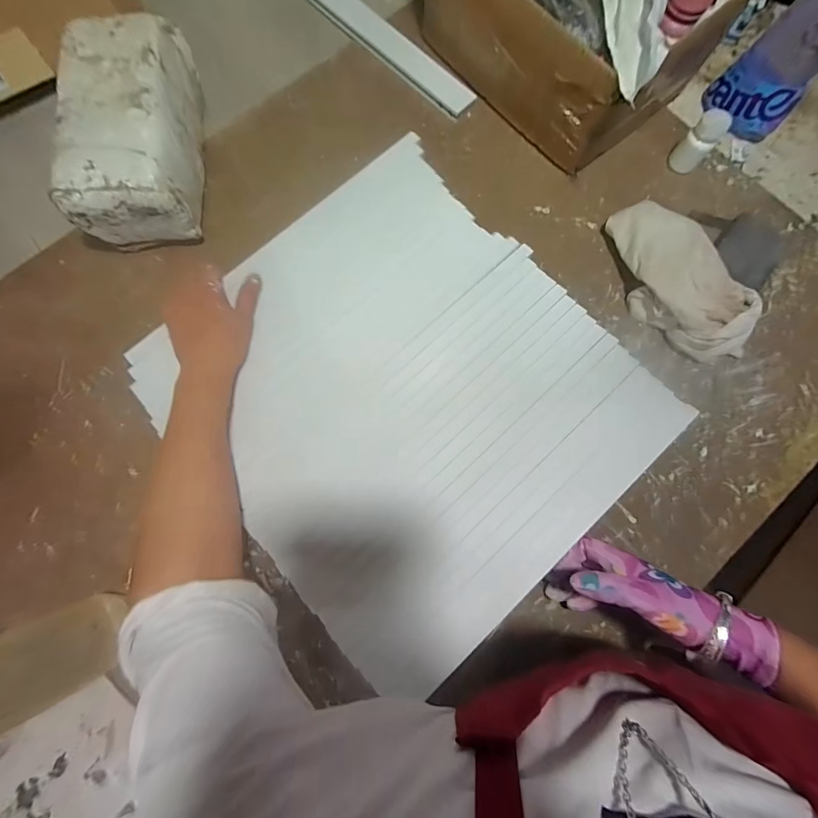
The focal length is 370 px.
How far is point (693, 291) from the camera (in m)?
0.408
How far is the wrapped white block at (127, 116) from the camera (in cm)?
43.7
